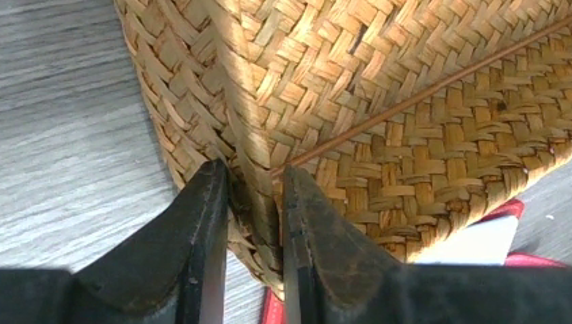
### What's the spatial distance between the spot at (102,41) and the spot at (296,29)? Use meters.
approx. 0.061 m

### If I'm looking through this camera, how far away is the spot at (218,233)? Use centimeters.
approx. 11.3 cm

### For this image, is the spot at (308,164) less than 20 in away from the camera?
yes

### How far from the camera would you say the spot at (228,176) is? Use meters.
approx. 0.138 m

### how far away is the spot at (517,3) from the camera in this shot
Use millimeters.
approx. 238 mm

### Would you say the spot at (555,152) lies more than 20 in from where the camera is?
no

